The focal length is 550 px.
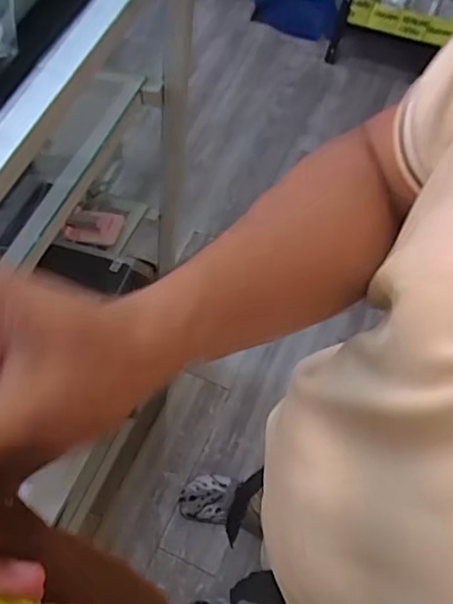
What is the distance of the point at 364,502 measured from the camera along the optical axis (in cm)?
26.9

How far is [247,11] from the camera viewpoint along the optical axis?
91.75 inches

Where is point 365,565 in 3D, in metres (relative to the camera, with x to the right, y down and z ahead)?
(0.064, 0.128, 0.259)

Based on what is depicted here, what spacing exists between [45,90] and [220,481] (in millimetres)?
1047

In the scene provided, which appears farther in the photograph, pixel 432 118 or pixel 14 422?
pixel 432 118

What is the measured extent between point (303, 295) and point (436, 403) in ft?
0.40

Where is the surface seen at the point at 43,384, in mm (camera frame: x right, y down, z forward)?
(-62, 29, 172)

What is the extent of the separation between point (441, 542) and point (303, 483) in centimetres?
13.1

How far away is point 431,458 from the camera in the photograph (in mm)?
229

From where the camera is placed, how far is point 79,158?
87.2cm

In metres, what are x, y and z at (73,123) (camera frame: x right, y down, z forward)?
(-0.231, -0.249, 0.807)

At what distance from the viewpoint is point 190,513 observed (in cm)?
124.5

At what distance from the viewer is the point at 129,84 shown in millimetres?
783

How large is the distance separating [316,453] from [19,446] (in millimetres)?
205

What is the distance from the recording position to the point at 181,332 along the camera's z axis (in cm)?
23.6

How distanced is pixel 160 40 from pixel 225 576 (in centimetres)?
110.4

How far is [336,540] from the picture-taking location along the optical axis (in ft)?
0.95

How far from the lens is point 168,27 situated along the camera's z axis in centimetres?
73.9

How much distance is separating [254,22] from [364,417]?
2.30m
